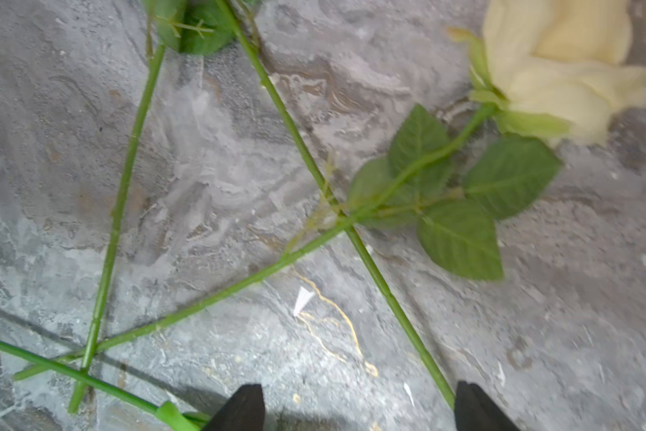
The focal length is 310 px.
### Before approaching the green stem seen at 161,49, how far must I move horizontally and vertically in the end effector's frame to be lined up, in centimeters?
The in-plane displacement from the gripper axis to the green stem seen at 161,49 amounts to 13.4 centimeters to the left and 9.5 centimeters up.

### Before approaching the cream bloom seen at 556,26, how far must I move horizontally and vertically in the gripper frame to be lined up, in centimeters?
Move the gripper 8.2 centimeters to the right and 10.0 centimeters up.

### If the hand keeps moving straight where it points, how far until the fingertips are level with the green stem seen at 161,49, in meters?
Close to 0.166 meters.

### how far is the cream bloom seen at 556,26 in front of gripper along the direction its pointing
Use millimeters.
Close to 90 millimeters.

